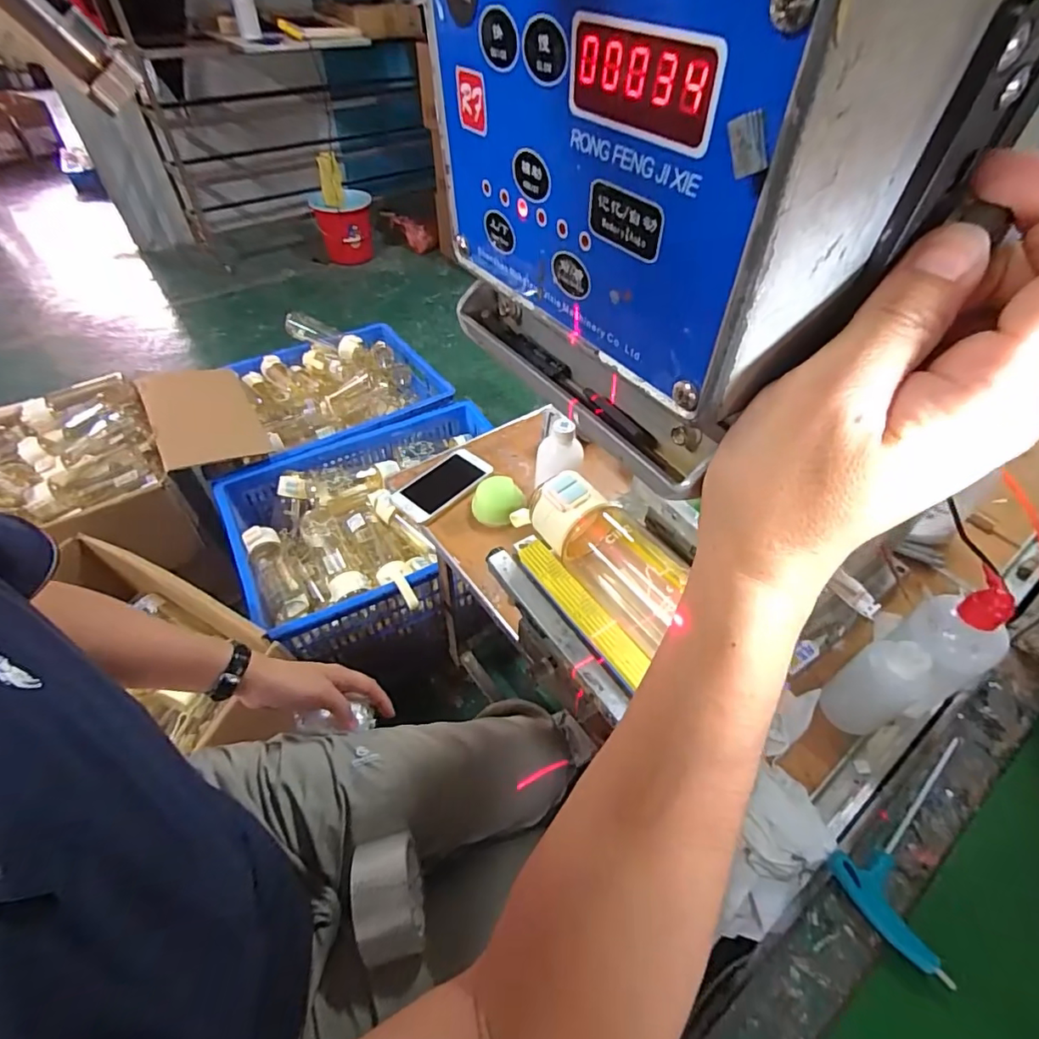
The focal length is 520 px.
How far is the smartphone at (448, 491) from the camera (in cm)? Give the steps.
Edge pixels: (402, 513), (479, 458)
Real size across the view ≈ 14.7 cm
Apparent size = sqrt((479 - 402)^2 + (513 - 458)^2) = 95 px
Depth = focal length * real size / apparent size = 520 * 14.7 / 95 = 80.5 cm
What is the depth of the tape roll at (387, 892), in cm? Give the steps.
Edge pixels: (380, 839), (392, 963)
Real size across the view ≈ 12.0 cm
Apparent size = sqrt((392 - 380)^2 + (963 - 839)^2) = 125 px
Depth = focal length * real size / apparent size = 520 * 12.0 / 125 = 49.9 cm
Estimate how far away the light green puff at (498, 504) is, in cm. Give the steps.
Edge pixels: (471, 501), (526, 501)
Real size across the view ≈ 8.2 cm
Apparent size = 526 - 471 = 55 px
Depth = focal length * real size / apparent size = 520 * 8.2 / 55 = 77.5 cm
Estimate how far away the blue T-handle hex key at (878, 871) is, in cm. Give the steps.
Edge pixels: (956, 737), (951, 990)
Real size across the view ≈ 20.7 cm
Apparent size = sqrt((956 - 951)^2 + (990 - 737)^2) = 253 px
Depth = focal length * real size / apparent size = 520 * 20.7 / 253 = 42.5 cm
